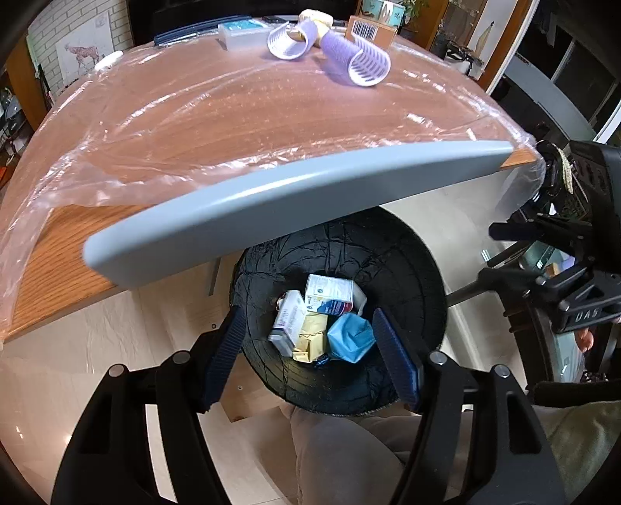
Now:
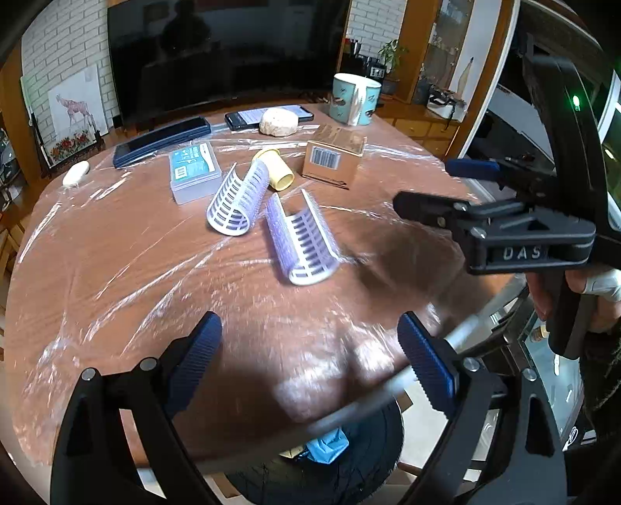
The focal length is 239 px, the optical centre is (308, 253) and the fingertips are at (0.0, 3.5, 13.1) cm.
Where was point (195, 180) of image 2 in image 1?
[250, 30]
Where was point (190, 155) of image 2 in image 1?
[240, 23]
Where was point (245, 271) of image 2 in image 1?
[302, 74]
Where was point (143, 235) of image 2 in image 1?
[193, 66]
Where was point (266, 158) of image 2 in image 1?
[315, 21]
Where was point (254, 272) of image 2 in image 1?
[310, 75]
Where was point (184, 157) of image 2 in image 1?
[235, 23]
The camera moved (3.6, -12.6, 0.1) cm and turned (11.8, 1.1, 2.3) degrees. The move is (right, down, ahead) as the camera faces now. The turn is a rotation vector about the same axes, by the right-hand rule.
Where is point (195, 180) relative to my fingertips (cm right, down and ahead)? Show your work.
Match in image 1: (250, 30)
Lens distortion: too large to triangulate
Depth ≈ 20.7 cm
Right of the camera ≈ -11.0 cm
Down from the camera ≈ -7.2 cm
From the fingertips = (right, down, depth) - fingertips = (-11.0, -7.2, 20.7) - (0.0, 3.5, 13.1) = (-11.0, -10.7, 7.6) cm
Is that point where the fingertips would close? no
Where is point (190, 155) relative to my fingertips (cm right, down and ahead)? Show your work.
Match in image 1: (240, 23)
Lens distortion: too large to triangulate
Depth ≈ 22.9 cm
Right of the camera ≈ -13.3 cm
Down from the camera ≈ -11.1 cm
From the fingertips = (right, down, depth) - fingertips = (-13.3, -11.1, 22.9) - (0.0, 3.5, 13.1) = (-13.3, -14.6, 9.8) cm
Is that point where the fingertips would close? no
